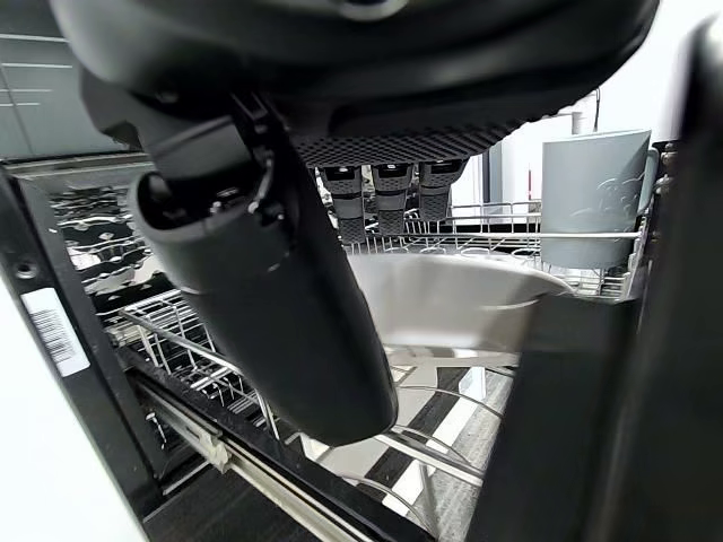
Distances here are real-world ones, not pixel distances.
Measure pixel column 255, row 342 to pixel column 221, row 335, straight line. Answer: 0.6 cm.
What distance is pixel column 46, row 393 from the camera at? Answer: 20.7 cm.
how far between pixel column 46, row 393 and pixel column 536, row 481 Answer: 26.9 cm.
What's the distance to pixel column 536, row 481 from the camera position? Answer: 6.6 cm.
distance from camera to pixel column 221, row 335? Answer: 6.1 cm.
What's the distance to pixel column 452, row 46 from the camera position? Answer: 4.4 cm.
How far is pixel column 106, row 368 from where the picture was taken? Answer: 23.6 cm.
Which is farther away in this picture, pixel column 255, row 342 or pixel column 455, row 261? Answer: Pixel column 455, row 261.
